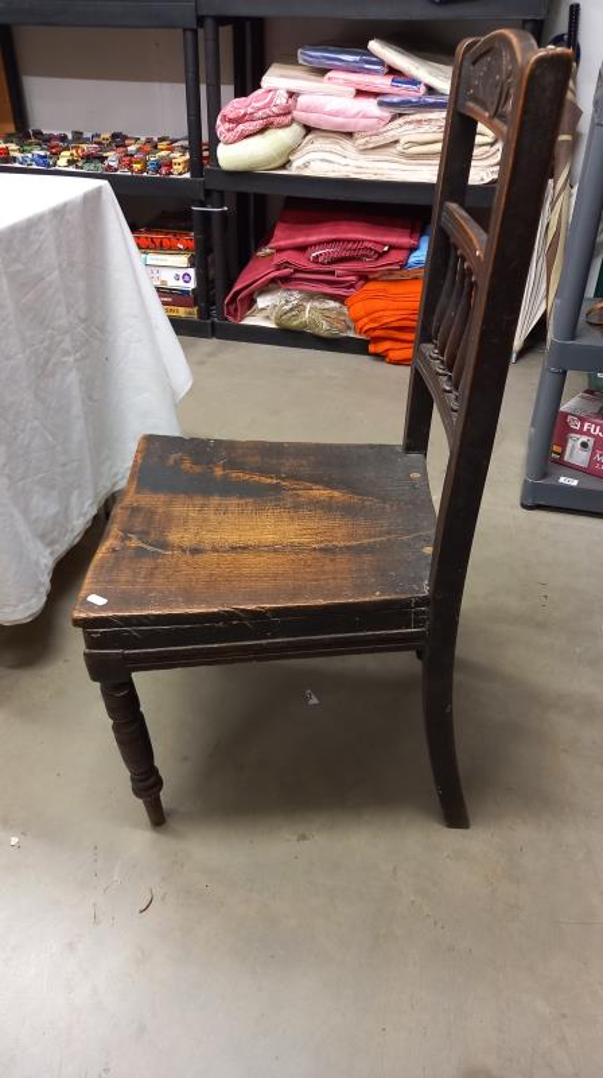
### Length of the chair backrest @ column 479, row 272?
Options: 0.6 m | 0.3 m
0.6 m

### Along whichever side is longest, how long is the cream folded linen @ column 380, row 161?
Options: 1.0 m | 0.5 m
0.5 m

### How long is the red folded blanket @ column 322, row 271 at its longest point?
Options: 0.5 m | 0.9 m
0.5 m

### what's the real distance the red folded blanket @ column 322, row 271 to the cream folded linen @ column 380, row 161
Options: 0.2 m | 0.4 m | 0.3 m | 0.6 m
0.3 m

### Estimate the real-world distance between the chair foot @ column 443, row 741 and the chair backrest @ column 479, row 272.
Options: 0.4 m | 0.8 m | 0.2 m | 0.5 m
0.5 m

